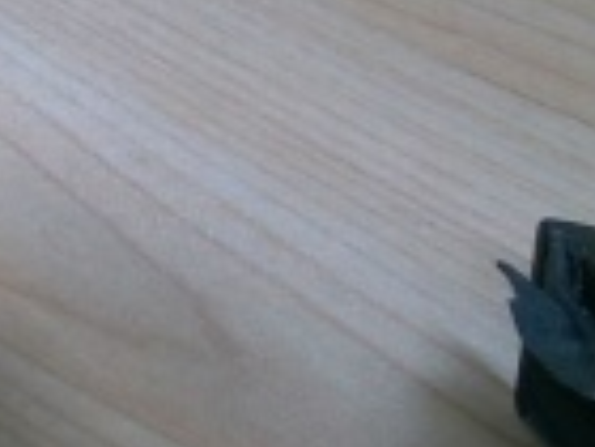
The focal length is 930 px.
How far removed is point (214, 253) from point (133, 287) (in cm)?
1.1

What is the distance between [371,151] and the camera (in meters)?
0.13

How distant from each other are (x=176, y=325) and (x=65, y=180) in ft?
0.08

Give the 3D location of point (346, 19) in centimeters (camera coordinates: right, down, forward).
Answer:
(0.7, -3.0, 13.8)

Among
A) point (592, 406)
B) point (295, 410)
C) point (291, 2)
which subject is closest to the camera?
point (592, 406)

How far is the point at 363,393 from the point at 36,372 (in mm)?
38

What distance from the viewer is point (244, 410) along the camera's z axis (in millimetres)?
106

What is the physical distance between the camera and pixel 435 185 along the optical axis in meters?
0.13

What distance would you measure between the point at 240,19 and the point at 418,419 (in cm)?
6.2

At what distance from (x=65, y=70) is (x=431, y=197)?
5.3 centimetres

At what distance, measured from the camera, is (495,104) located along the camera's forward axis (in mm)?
134

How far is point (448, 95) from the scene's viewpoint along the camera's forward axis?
134 mm

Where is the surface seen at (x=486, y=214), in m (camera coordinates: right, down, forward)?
(0.024, -0.001, 0.125)

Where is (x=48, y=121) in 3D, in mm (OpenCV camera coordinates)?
(-34, -14, 122)

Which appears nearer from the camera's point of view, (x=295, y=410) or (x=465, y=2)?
(x=295, y=410)

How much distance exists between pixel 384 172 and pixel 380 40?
0.075 feet

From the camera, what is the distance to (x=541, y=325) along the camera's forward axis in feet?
0.29

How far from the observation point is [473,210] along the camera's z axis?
0.409 ft

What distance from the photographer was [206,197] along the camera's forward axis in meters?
0.12

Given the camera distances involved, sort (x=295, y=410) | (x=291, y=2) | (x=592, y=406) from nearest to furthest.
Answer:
(x=592, y=406), (x=295, y=410), (x=291, y=2)

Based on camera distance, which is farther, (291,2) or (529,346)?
(291,2)

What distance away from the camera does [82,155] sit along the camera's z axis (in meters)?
0.12
